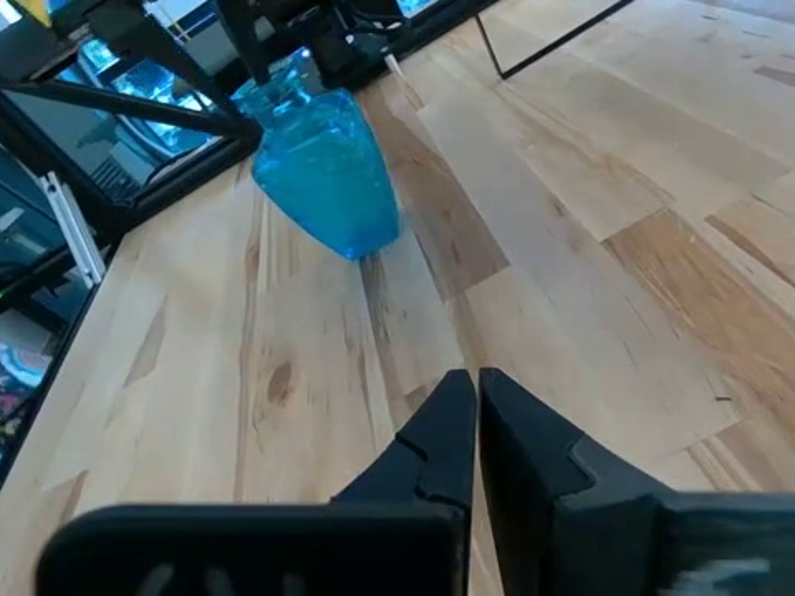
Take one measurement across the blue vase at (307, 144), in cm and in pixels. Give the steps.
Real size ≈ 12.6 cm
Opposite edges: (272, 73), (363, 255)
Apparent size = √((363 - 272)² + (255 - 73)²) = 203 px
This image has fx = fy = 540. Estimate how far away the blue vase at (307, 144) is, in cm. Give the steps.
Distance = focal length · real size / apparent size = 540 · 12.6 / 203 = 33.5 cm
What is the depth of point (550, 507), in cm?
6.1
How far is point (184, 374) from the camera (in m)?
0.38
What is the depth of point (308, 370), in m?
0.32
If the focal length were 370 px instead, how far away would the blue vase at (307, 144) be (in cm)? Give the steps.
Distance = focal length · real size / apparent size = 370 · 12.6 / 203 = 23.0 cm
